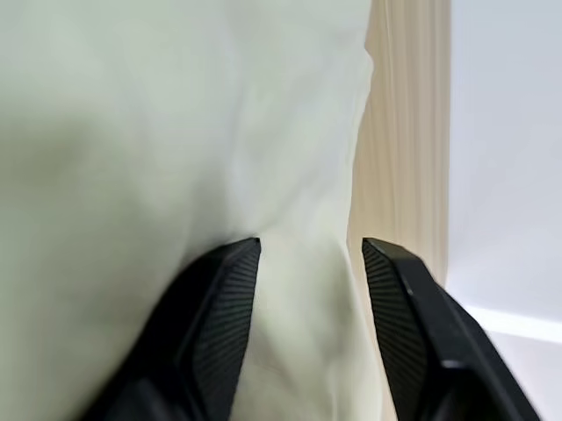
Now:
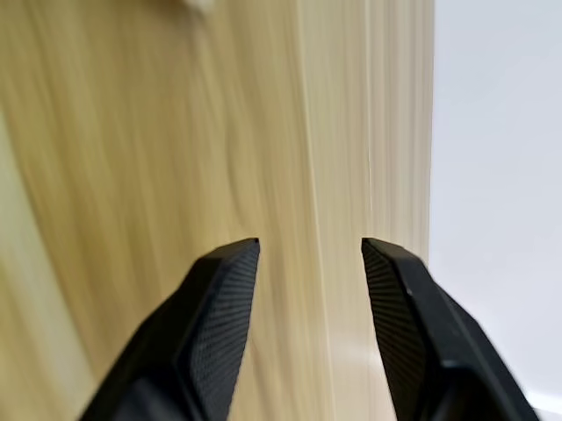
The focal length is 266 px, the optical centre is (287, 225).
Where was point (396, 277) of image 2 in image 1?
on the gripper
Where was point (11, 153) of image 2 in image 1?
out of view
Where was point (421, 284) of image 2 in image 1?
on the gripper
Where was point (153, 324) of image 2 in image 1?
on the gripper
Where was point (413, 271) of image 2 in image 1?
on the gripper
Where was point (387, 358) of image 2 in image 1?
on the gripper
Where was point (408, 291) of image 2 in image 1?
on the gripper
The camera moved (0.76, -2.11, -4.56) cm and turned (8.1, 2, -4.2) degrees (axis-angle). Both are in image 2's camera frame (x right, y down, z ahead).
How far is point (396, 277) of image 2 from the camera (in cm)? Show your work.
Match in image 1: it moves with the camera, so can't triangulate
Estimated depth ≈ 6.7 cm
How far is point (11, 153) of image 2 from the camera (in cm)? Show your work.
Match in image 1: out of view, so can't triangulate
Estimated depth ≈ 7.0 cm
